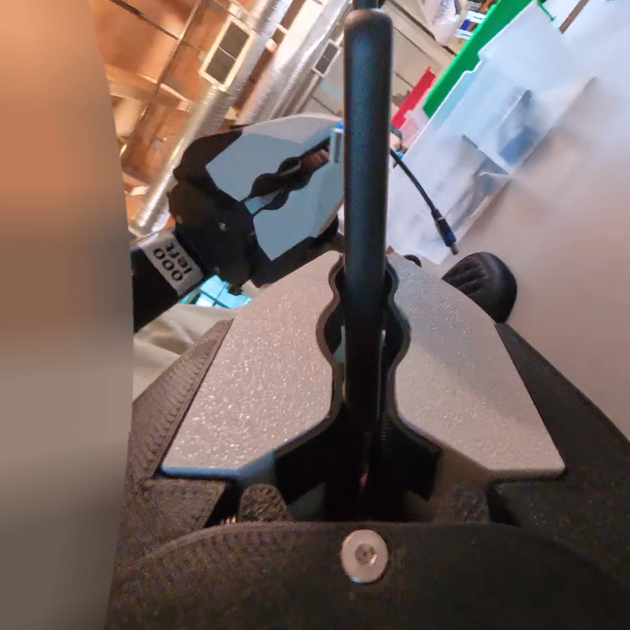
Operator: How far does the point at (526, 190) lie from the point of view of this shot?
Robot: 366 millimetres
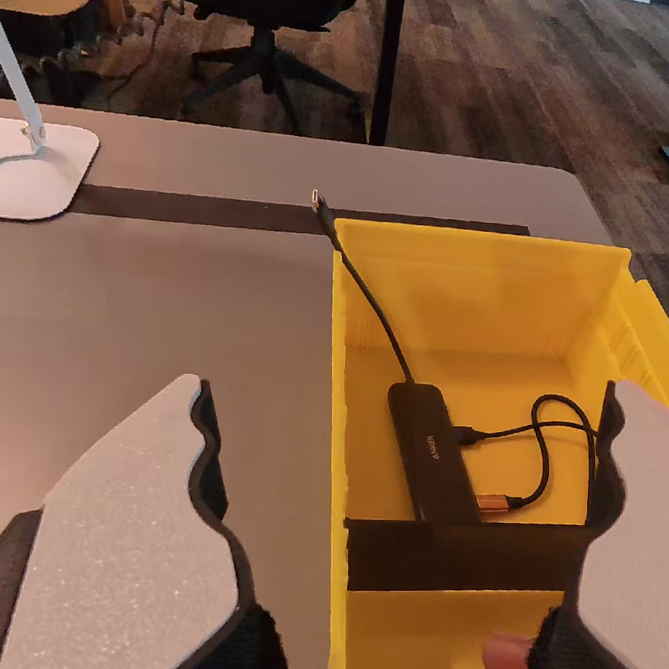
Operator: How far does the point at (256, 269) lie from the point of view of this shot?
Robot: 527 millimetres
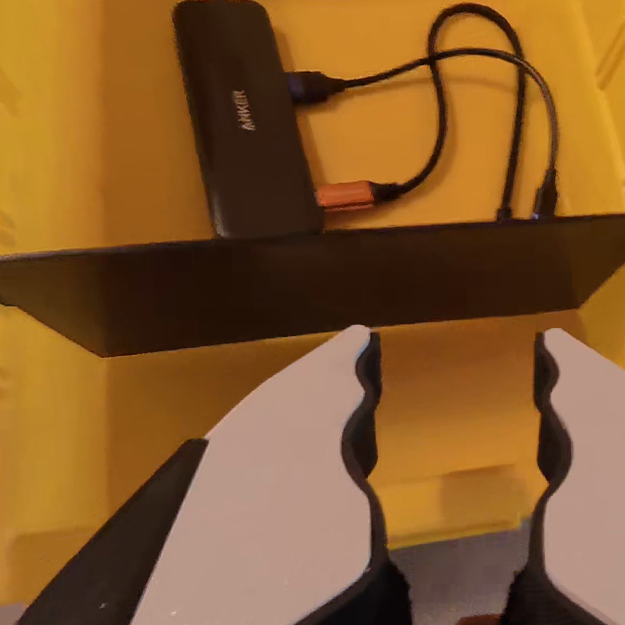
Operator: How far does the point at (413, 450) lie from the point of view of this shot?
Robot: 215 millimetres
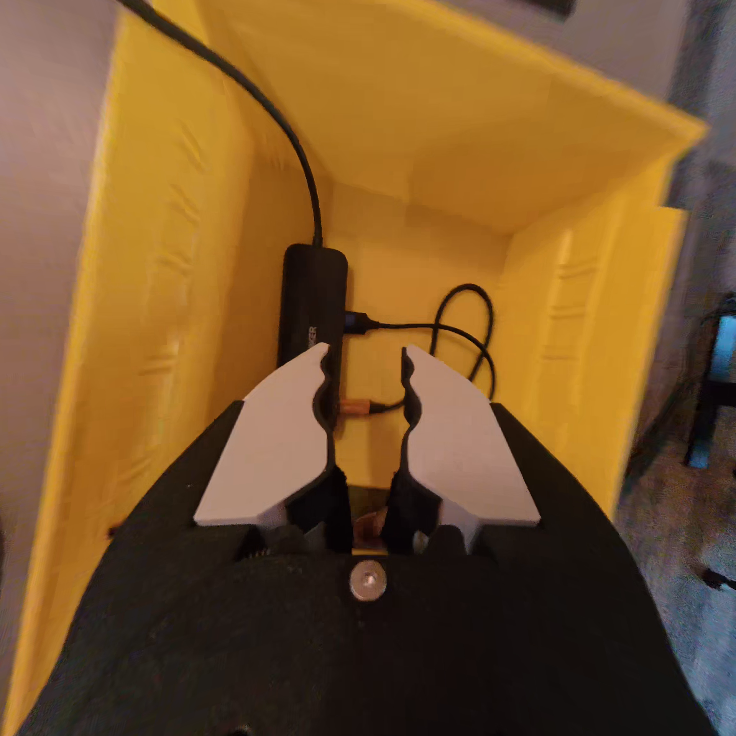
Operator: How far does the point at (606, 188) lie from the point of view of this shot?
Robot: 159 millimetres
